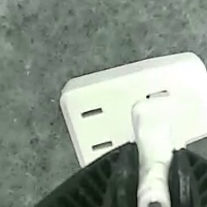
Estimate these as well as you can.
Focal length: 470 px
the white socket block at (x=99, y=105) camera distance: 156 mm
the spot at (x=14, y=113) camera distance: 178 mm
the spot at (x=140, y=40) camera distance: 170 mm
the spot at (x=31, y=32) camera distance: 170 mm
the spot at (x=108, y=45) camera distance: 171 mm
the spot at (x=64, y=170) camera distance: 184 mm
